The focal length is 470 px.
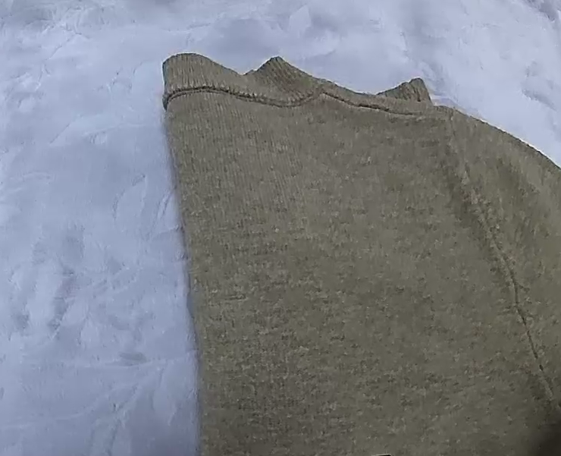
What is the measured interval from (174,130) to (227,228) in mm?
56

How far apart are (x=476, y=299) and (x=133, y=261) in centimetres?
15.7

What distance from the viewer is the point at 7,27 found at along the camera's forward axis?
0.242 m

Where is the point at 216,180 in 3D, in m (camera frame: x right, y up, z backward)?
(-0.027, 0.020, -0.201)

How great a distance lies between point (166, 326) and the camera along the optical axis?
0.656 feet

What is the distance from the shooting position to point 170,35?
0.256 meters

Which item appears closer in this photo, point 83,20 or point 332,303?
point 332,303

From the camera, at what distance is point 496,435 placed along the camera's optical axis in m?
0.180

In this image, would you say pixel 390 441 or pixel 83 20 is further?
pixel 83 20

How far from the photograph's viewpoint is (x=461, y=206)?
0.213 meters

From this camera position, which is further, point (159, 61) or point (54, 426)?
point (159, 61)

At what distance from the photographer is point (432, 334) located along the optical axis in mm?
189

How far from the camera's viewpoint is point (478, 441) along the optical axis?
0.177 meters

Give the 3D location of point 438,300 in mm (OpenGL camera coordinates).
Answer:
(69, -28, -194)

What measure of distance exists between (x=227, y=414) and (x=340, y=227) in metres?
0.090

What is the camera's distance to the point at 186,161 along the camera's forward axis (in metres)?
0.204

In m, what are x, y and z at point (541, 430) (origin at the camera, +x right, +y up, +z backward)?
(0.130, -0.084, -0.184)

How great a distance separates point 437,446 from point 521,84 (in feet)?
0.820

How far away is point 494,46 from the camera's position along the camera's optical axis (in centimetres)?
30.1

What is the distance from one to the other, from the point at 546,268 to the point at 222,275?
0.513 feet

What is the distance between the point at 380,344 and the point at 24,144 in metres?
0.199
